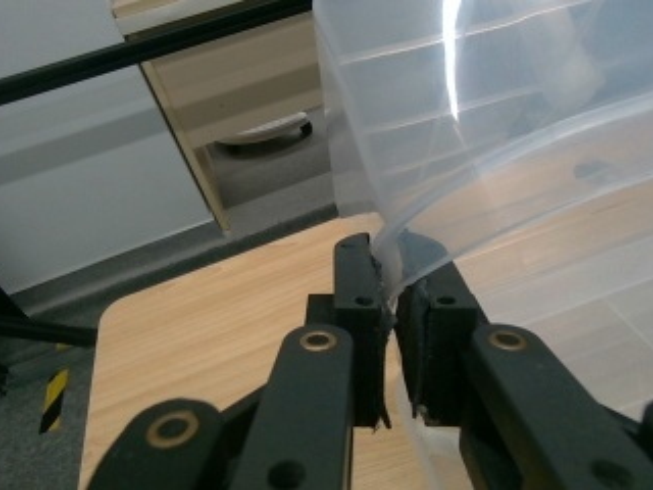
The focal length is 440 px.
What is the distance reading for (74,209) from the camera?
1.335m

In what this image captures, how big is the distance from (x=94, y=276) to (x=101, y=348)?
1172mm

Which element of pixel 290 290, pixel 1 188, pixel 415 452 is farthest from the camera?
pixel 1 188

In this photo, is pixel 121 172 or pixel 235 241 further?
pixel 235 241

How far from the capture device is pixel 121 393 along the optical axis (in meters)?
0.385

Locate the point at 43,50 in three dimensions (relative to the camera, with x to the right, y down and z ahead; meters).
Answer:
(-0.693, -0.479, 1.098)

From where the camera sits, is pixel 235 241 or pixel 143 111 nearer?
pixel 143 111

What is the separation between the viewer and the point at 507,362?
0.216 ft

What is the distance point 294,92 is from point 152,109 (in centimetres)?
42.0

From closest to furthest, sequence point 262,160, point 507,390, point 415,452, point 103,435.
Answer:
point 507,390
point 415,452
point 103,435
point 262,160

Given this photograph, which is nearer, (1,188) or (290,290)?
(290,290)

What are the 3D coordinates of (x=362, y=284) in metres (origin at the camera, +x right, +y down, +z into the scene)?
(0.007, 0.008, 0.087)

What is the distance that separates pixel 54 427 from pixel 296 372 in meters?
1.306

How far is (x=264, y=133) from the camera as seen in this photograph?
1.874 metres

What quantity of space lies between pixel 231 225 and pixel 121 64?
747 mm

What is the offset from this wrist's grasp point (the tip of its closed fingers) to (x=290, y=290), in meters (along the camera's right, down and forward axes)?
(-0.047, 0.037, 0.319)

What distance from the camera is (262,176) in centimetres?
178.6

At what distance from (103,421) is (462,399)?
374 mm

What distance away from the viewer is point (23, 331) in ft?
3.869

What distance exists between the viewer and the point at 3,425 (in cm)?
113.9

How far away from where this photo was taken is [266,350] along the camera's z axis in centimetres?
38.6

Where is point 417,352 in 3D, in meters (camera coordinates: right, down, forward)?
(0.017, 0.020, 0.082)

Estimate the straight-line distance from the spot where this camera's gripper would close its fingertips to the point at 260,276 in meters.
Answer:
0.355

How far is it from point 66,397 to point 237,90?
960mm

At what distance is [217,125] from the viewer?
135.7 centimetres

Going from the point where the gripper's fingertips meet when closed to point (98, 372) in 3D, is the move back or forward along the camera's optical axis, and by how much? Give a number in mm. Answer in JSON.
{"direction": "forward", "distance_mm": 294}

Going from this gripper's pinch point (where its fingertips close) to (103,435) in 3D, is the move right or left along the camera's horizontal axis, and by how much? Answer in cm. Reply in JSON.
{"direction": "left", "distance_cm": 19.2}
